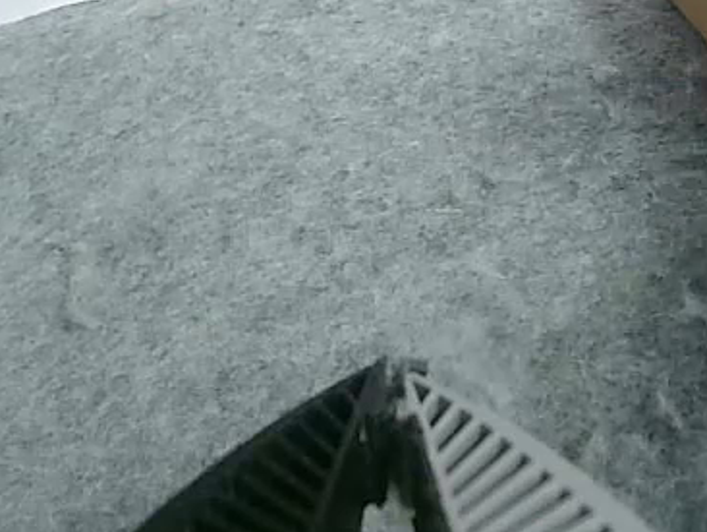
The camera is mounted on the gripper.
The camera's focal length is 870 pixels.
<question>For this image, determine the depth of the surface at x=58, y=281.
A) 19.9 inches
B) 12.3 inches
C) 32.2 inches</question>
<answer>B</answer>
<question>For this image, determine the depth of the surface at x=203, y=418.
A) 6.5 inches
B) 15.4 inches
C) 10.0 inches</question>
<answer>C</answer>
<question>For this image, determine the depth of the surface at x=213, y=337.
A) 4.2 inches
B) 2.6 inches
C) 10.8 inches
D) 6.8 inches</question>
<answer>C</answer>
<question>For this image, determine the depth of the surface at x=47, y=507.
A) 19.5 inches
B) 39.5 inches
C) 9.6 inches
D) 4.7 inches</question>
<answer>C</answer>
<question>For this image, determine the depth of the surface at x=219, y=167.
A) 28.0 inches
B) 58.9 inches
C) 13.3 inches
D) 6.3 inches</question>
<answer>C</answer>
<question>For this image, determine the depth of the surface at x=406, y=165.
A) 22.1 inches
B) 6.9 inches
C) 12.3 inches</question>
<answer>C</answer>
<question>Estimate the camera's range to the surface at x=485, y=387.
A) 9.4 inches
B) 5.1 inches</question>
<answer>A</answer>
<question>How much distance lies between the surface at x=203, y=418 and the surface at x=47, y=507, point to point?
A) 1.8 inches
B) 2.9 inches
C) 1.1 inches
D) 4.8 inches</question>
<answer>A</answer>
